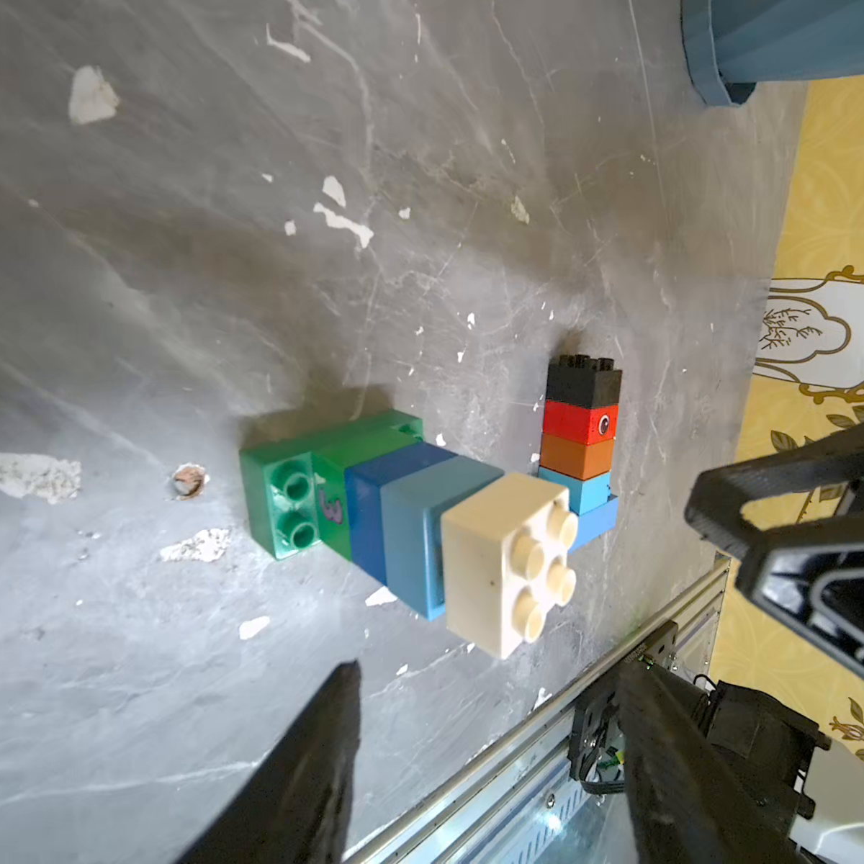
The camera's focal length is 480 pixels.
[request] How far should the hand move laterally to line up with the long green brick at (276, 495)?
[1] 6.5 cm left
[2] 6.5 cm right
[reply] [1] 6.5 cm left
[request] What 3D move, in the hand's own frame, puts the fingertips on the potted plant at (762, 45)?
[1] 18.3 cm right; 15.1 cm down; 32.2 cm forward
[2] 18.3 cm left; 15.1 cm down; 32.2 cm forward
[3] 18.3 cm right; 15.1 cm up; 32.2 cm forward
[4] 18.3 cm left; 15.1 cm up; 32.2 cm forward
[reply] [3] 18.3 cm right; 15.1 cm up; 32.2 cm forward
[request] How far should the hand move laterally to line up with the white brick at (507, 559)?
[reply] 0.5 cm right.
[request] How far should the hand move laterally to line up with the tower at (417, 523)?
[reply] 1.7 cm left.
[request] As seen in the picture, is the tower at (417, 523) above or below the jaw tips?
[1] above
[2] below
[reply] [1] above
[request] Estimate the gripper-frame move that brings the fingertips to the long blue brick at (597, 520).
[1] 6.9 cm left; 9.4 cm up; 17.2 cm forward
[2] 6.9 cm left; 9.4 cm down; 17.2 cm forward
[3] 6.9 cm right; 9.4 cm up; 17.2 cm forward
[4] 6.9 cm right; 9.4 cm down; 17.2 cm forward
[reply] [4] 6.9 cm right; 9.4 cm down; 17.2 cm forward
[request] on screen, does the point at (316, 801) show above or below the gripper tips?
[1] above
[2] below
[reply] [2] below
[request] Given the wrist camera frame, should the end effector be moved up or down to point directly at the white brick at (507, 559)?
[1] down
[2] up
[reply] [2] up
